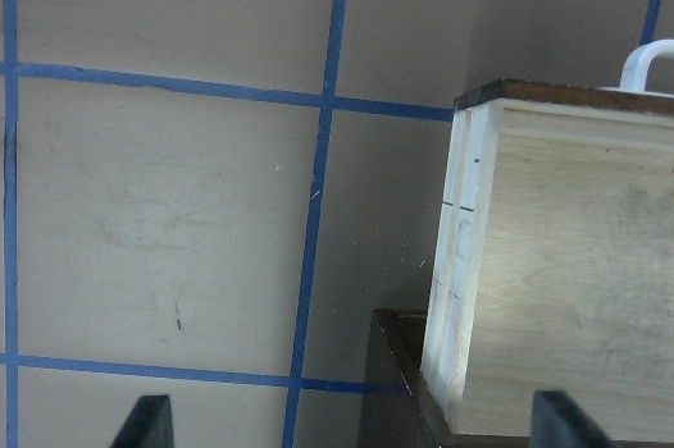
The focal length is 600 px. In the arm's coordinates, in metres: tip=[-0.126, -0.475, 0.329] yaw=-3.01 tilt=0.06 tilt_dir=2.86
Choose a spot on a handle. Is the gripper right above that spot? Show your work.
Handle: at (670, 49)
Spot straight below the gripper: (308, 207)
Gap right in the picture ≈ 0.189 m
Gap up in the picture ≈ 0.104 m
Picture right, in the arm's axes = (cos(yaw), sin(yaw)) = (cos(-3.01), sin(-3.01)) = (-0.991, -0.131)
Picture up, in the arm's axes = (-sin(yaw), cos(yaw)) = (0.131, -0.991)
Move = gap right × picture right + gap up × picture up = 0.189 × (-0.991, -0.131) + 0.104 × (0.131, -0.991) = (-0.174, -0.128) m
Goal = tip + move = (-0.126, -0.475) + (-0.174, -0.128) = (-0.300, -0.603) m
Length of the move = √((-0.174)² + (-0.128)²) = 0.216 m
Lined up (within 0.02 m)? 0.216 ≥ 0.02, so no
